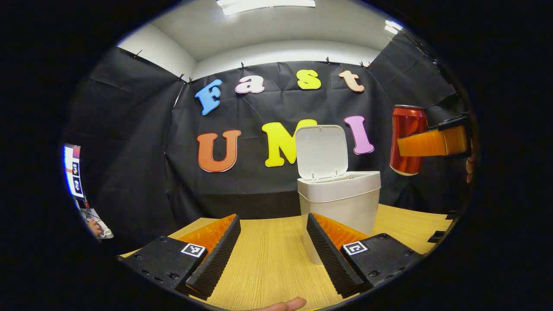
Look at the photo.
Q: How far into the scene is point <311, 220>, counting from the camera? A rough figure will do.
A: 13 cm
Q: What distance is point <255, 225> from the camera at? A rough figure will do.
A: 62 cm
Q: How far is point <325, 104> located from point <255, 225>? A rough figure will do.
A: 94 cm
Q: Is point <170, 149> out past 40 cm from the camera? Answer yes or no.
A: yes
